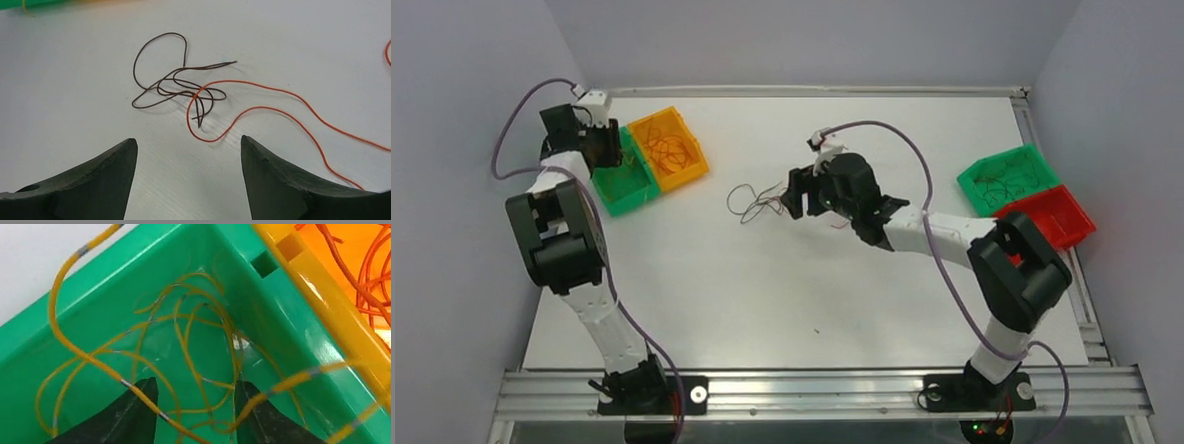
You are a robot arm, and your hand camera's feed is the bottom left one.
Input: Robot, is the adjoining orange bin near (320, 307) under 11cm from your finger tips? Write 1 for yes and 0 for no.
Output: 1
